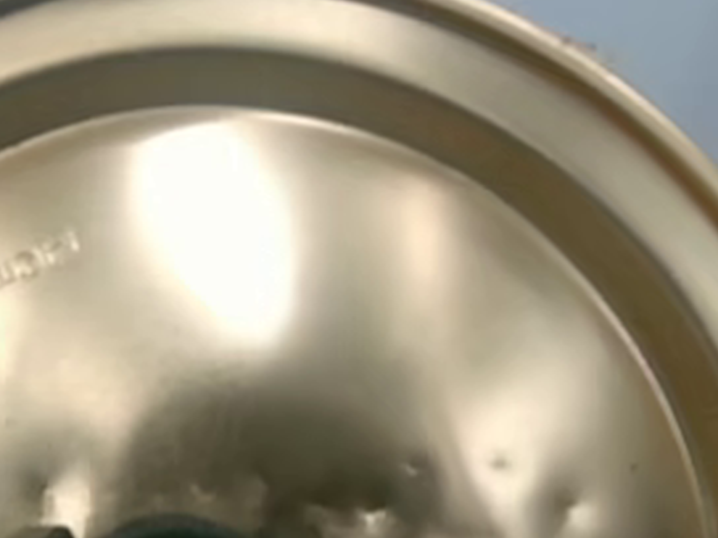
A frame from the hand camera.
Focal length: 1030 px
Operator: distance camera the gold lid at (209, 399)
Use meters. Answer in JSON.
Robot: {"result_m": 0.140}
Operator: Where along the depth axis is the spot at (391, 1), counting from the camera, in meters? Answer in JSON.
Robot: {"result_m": 0.132}
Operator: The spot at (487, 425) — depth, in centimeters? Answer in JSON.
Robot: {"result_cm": 14.2}
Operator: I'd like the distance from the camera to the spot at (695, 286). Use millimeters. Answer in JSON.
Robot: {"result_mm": 133}
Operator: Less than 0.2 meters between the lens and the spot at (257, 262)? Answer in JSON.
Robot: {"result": true}
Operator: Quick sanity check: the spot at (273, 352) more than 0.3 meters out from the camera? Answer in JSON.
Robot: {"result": false}
